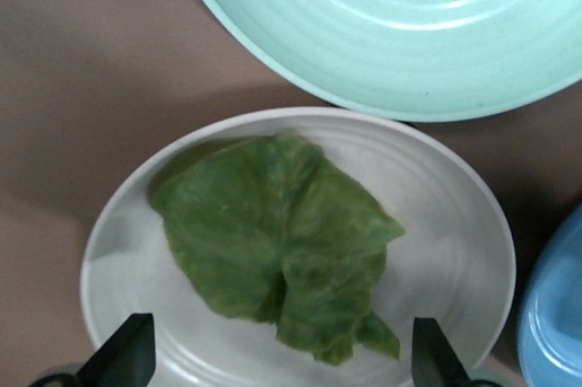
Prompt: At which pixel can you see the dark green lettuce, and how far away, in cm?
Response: (274, 242), 19 centimetres

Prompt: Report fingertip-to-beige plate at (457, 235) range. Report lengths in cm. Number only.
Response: 10

